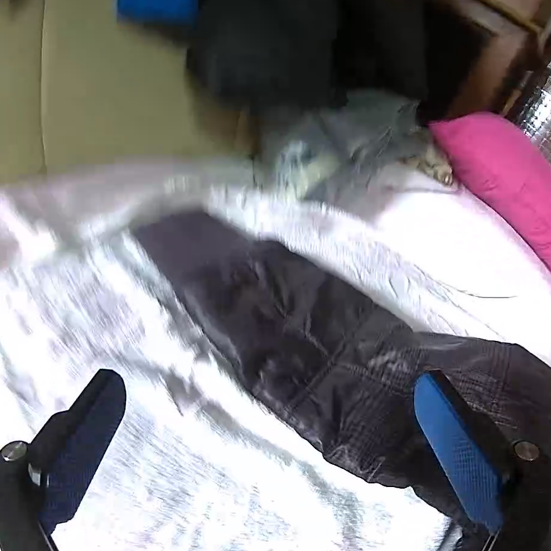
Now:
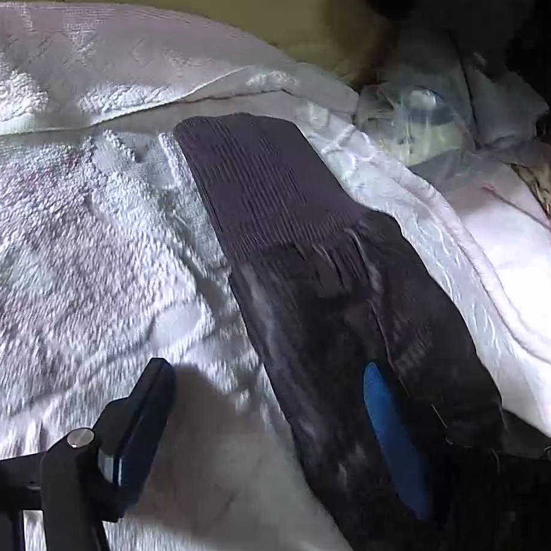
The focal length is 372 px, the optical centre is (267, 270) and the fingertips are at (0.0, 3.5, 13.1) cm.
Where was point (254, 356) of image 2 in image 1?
[197, 328]
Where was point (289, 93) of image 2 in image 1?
[193, 189]
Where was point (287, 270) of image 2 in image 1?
[200, 277]
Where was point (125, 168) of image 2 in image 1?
[110, 258]
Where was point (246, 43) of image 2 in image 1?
[157, 166]
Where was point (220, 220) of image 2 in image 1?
[165, 270]
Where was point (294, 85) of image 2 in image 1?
[196, 182]
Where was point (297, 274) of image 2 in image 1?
[205, 275]
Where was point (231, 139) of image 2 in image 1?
[162, 228]
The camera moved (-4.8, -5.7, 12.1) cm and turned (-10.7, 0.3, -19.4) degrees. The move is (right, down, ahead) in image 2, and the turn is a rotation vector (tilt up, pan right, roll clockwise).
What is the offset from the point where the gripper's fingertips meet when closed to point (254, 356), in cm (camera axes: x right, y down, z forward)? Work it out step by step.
In image 1: (197, 328)
Lens distortion: small
Without the rotation = (197, 328) rotated by (10.7, -0.3, 19.4) degrees = (192, 233)
Shift in y = 233 - 356 = -123 px
Pixels from centre = 233 - 270 = -37 px
Depth = (focal length * move down - pixels from centre * move ahead) / shift = (372 * (-5.7) - (-37) * 12.1) / (-123) = (-2120.4 - (-447.7)) / (-123) = -1672.7 / (-123) = 13.6 cm
Right of the camera = (x - centre x) * depth / focal length = (254 - 267) * 13.6 / 372 = -0.5 cm
Down from the camera = (y - centre y) * depth / focal length = (356 - 270) * 13.6 / 372 = 3.1 cm
Offset = (right, down, depth) - fingertips = (-0.5, 3.1, 13.6) - (0.0, 3.5, 13.1) = (-0.5, -0.4, 0.5) cm
Between the fingers? maybe
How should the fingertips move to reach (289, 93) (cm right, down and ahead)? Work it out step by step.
In image 1: (193, 189)
Lens distortion: large, but it mostly cancels out here
Without the rotation = (193, 189) rotated by (10.7, -0.3, 19.4) degrees = (231, 91)
Shift in x = 231 - 289 = -58 px
Pixels from centre = 231 - 267 = -36 px
Depth = (focal length * move right - pixels from centre * move ahead) / shift = (372 * (-4.8) - (-36) * 12.1) / (-58) = (-1785.6 - (-435.6)) / (-58) = -1350 / (-58) = 23.3 cm
Right of the camera ≈ 1.5 cm
Down from the camera ≈ -12.1 cm
Offset = (right, down, depth) - fingertips = (1.5, -12.1, 23.3) - (0.0, 3.5, 13.1) = (1.5, -15.6, 10.2) cm
Between the fingers? no
